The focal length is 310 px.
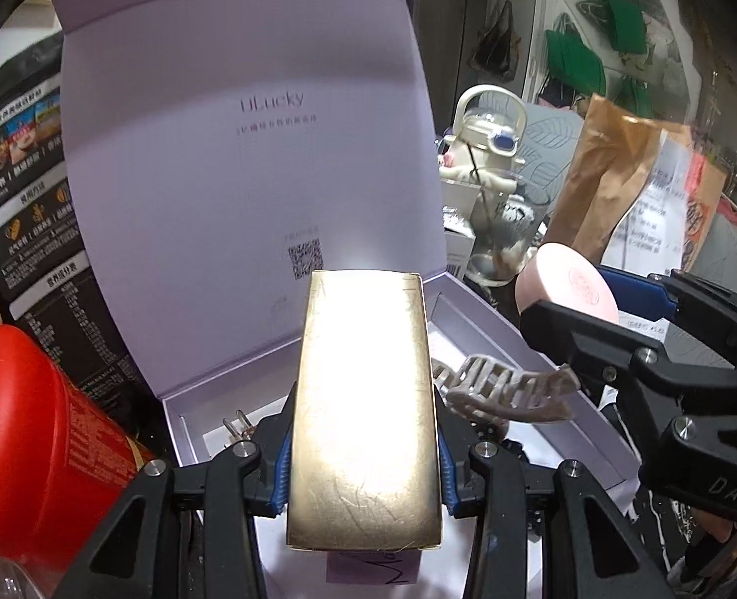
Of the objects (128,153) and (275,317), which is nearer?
(128,153)

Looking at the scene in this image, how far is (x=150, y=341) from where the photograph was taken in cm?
13.0

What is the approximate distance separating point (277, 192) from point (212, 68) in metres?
0.080

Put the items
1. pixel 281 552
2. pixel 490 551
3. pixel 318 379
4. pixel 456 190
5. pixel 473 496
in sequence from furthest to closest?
pixel 456 190 > pixel 281 552 > pixel 318 379 > pixel 473 496 > pixel 490 551

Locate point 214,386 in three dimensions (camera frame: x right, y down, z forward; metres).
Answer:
(-0.091, 0.051, 0.159)

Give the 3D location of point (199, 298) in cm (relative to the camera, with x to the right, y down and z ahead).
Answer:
(-8.7, -0.1, 14.0)

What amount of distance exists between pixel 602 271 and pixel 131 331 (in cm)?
23.5

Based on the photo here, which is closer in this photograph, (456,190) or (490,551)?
(490,551)

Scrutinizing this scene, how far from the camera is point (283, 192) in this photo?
149 mm

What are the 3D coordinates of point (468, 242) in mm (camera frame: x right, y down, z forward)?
(90, -51, 262)

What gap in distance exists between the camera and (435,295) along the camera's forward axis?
245mm

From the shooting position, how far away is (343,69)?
0.462ft

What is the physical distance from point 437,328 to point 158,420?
243 millimetres

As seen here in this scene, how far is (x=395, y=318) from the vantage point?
0.109 meters

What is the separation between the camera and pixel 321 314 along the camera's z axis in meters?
0.108

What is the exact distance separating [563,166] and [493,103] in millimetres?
304

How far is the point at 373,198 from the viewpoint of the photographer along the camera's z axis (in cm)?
18.0

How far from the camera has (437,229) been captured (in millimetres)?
217

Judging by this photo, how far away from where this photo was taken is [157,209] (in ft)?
0.379

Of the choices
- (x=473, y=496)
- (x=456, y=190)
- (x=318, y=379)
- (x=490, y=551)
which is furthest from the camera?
(x=456, y=190)

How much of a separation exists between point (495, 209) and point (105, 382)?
399 millimetres

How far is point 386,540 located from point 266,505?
36mm

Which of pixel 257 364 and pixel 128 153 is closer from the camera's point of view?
pixel 128 153
